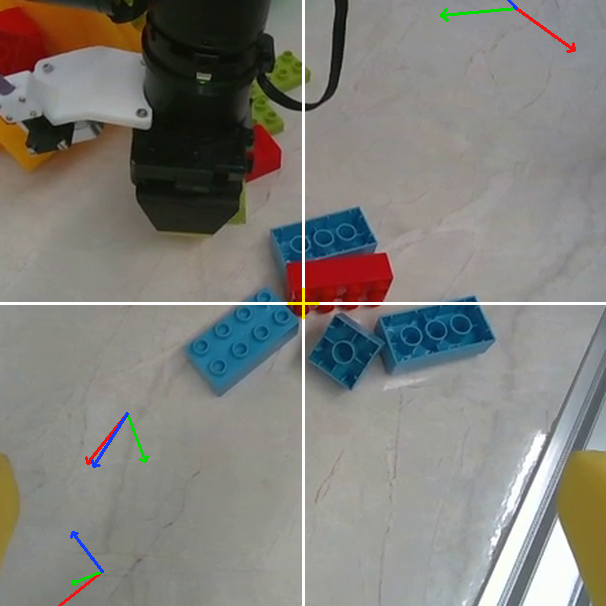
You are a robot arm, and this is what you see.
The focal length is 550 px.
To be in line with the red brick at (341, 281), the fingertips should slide 35 millimeters to the right.
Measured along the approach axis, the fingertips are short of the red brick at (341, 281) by 224 millimeters.
